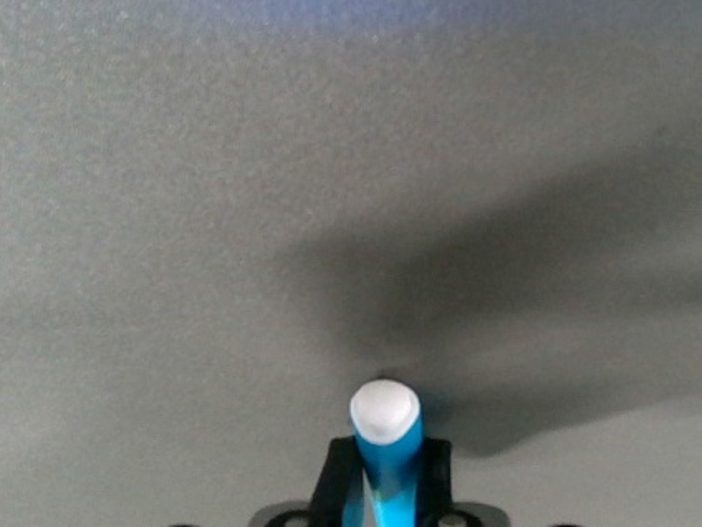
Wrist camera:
> Determine the additional camera distance of the blue marker near <386, 476> over point <257, 115>. Report lengths in metres.
0.051
> Determine the additional camera distance of point <32, 337> over point <158, 251>. Report lengths in metres.
0.025
> Determine the additional camera distance of point <317, 295> over point <169, 38>. Report lengths in metres.
0.035
> Is point <331, 343> out past 0.078 meters from the camera?
yes
> Say the depth of point <537, 398>. Report lengths in metres.
0.140
